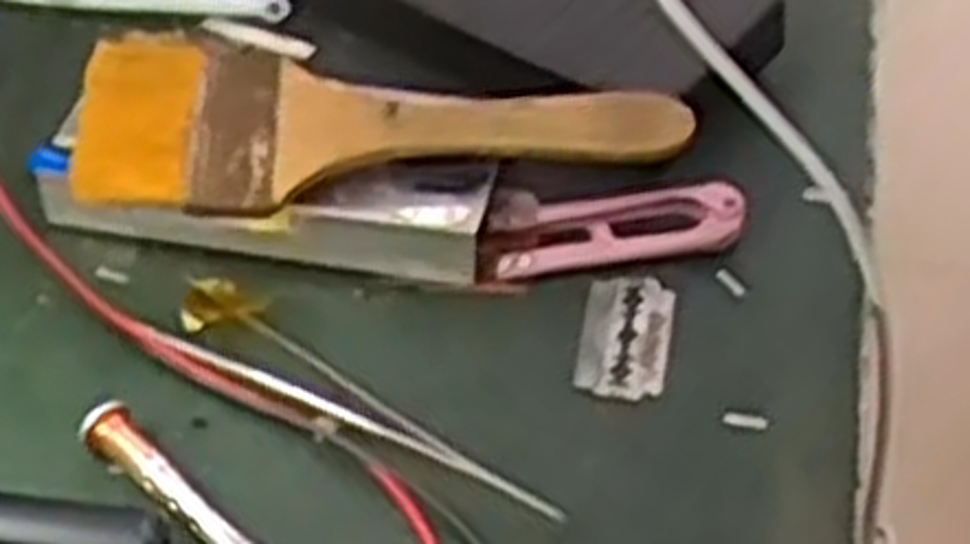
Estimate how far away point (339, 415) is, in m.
0.423
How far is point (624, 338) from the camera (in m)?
0.443
